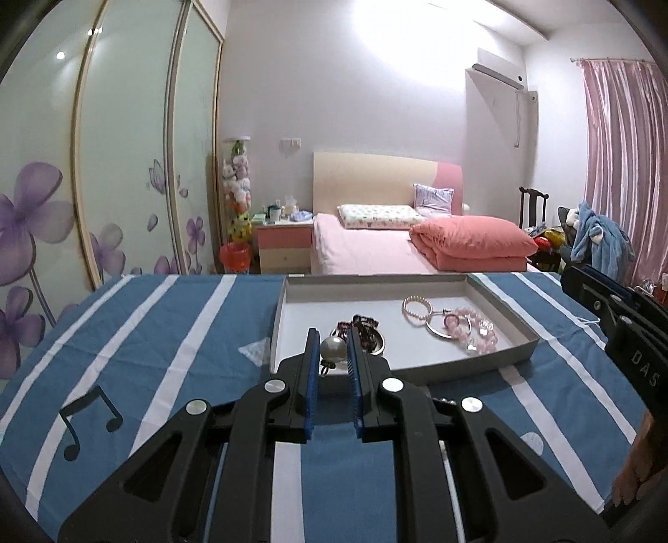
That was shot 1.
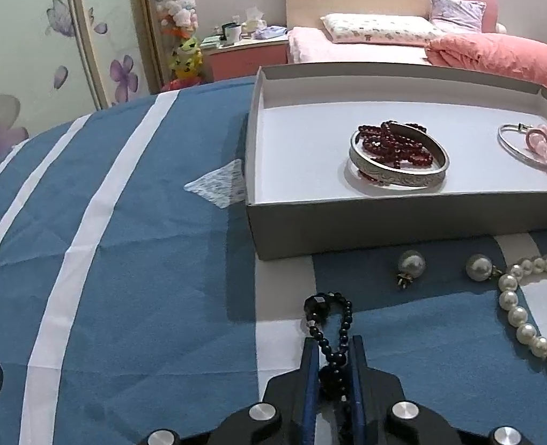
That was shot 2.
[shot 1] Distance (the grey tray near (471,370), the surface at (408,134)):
2.37 m
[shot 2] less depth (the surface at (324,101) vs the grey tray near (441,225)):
The grey tray near (441,225)
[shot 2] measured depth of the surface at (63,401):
0.11 m
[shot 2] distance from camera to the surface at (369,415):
0.07 m
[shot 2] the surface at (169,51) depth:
1.84 m
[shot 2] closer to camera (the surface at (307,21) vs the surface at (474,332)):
The surface at (474,332)
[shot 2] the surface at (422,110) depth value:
0.26 m
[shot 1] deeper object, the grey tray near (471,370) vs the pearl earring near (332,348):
The grey tray
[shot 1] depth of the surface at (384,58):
1.75 m
